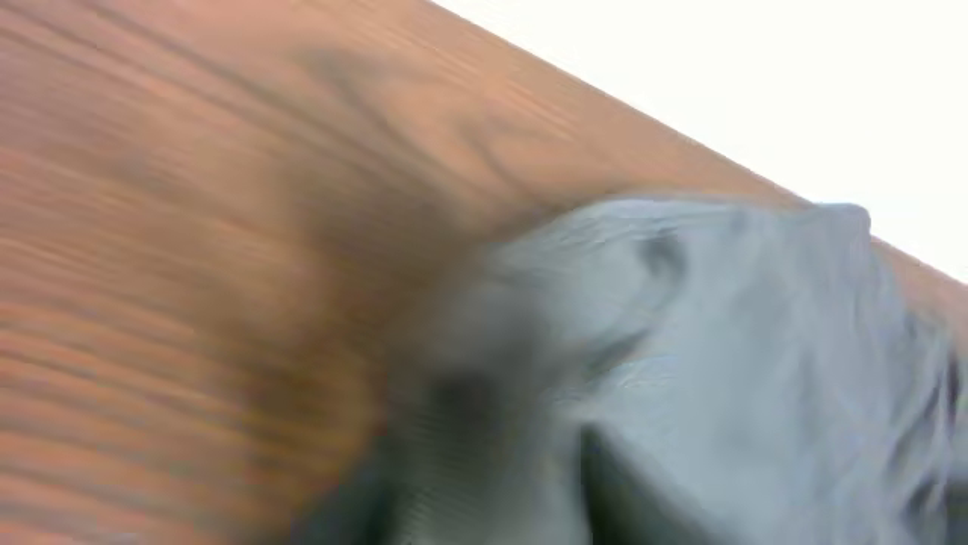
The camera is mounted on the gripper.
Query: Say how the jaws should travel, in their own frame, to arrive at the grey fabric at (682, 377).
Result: 4.5 inches to the right, then 4.2 inches down, then 6.2 inches forward
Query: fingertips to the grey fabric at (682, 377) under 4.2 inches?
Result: no
